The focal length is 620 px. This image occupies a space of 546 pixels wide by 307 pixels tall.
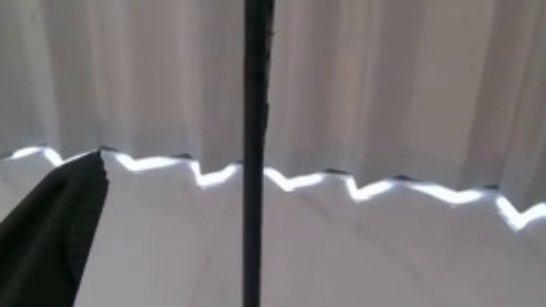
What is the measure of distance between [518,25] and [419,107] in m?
0.27

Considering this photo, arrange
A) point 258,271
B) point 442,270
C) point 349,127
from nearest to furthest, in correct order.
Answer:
point 258,271 < point 442,270 < point 349,127

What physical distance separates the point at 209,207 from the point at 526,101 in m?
0.74

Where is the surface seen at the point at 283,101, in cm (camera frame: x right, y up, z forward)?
(2.9, 11.4, 139.3)

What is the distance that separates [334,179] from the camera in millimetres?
1481

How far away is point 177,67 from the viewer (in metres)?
1.41

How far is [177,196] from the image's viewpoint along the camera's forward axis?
1.42 meters

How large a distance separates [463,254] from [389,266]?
17.1 centimetres

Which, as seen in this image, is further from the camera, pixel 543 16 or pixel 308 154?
pixel 308 154

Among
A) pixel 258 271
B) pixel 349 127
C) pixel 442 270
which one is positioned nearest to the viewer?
pixel 258 271

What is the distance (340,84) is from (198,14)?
344 mm

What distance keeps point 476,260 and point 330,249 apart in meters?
0.31

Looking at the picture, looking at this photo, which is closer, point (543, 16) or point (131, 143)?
point (543, 16)

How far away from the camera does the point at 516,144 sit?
55.05 inches

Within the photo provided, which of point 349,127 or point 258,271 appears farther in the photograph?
point 349,127

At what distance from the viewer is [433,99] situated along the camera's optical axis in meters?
1.38

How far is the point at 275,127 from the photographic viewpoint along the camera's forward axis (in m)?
1.43

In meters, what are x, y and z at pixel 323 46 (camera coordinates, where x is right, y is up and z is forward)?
(0.114, 0.228, 1.337)

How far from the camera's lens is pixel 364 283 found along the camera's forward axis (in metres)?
1.20

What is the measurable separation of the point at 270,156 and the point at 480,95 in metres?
0.50

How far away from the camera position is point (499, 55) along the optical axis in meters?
1.30

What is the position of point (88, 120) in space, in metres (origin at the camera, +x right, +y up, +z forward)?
(-0.435, 0.076, 1.489)

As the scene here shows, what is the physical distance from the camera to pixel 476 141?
4.575ft
